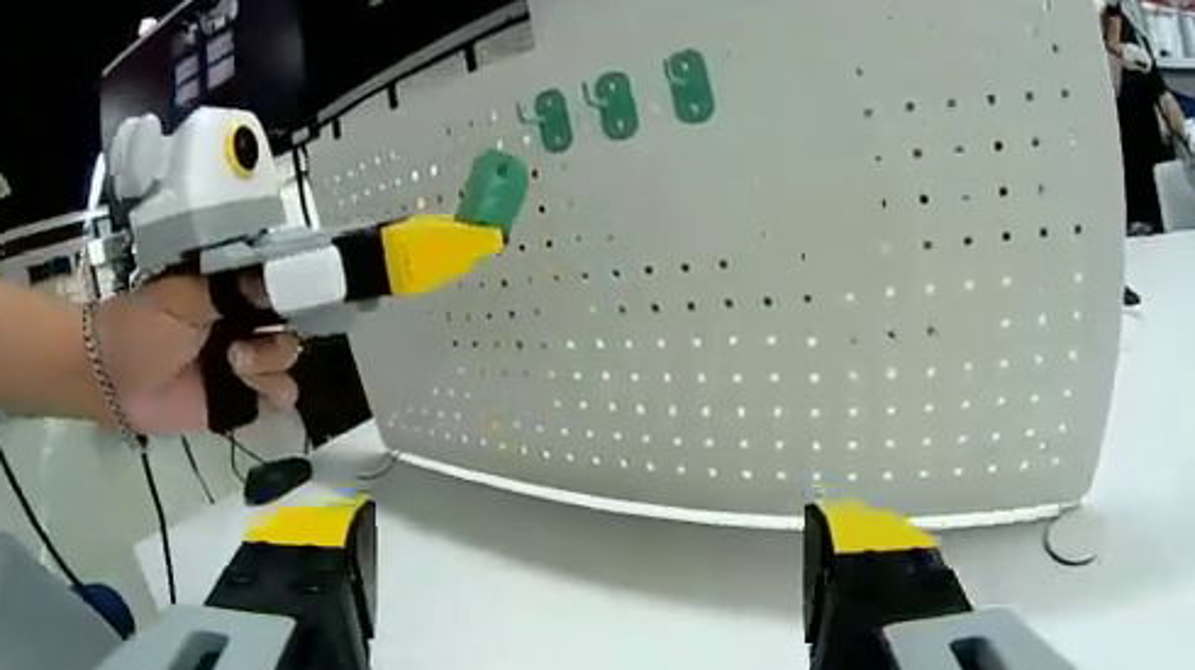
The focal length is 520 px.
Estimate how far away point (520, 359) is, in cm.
42.6
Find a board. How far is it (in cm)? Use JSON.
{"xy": [793, 254], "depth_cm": 29.3}
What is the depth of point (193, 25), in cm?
62.9
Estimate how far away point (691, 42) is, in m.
0.29
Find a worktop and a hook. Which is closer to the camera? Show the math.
Worktop: pixel (574, 644), depth ≈ 26.6 cm
Hook: pixel (493, 188), depth ≈ 20.7 cm
Comparison: 20.7 < 26.6
Answer: hook
